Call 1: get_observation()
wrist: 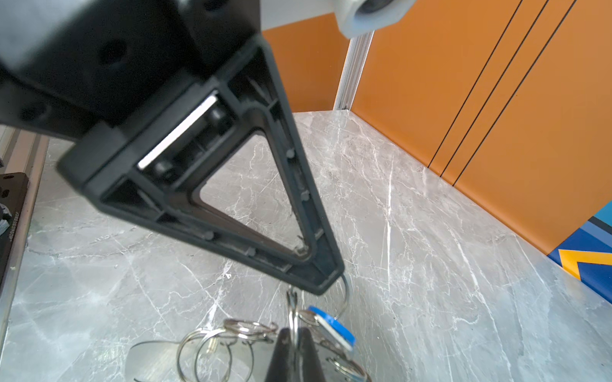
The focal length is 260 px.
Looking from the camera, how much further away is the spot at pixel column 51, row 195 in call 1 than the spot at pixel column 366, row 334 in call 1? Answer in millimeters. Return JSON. {"result_mm": 47}
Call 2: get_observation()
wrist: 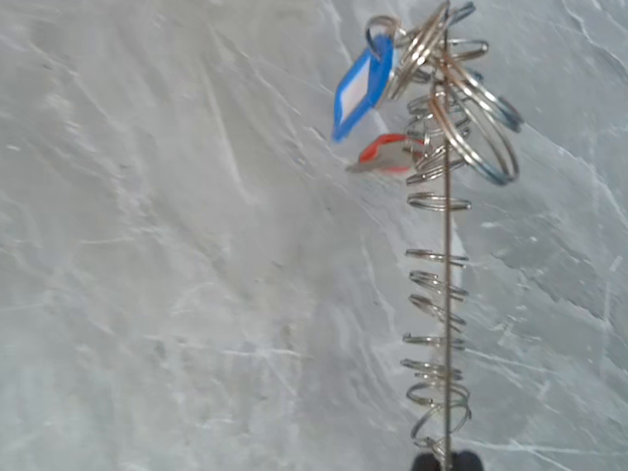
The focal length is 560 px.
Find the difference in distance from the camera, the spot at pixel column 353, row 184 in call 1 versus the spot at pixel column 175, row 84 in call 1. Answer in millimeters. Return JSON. {"result_mm": 437}
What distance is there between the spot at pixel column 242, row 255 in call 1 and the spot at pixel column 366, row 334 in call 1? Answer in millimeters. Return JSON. {"result_mm": 256}
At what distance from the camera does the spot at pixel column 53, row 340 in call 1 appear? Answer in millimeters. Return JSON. {"result_mm": 221}
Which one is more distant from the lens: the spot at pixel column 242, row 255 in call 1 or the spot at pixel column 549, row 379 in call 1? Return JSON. {"result": "spot at pixel column 549, row 379 in call 1"}
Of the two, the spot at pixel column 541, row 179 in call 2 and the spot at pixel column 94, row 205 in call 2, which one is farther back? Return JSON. {"result": "spot at pixel column 541, row 179 in call 2"}
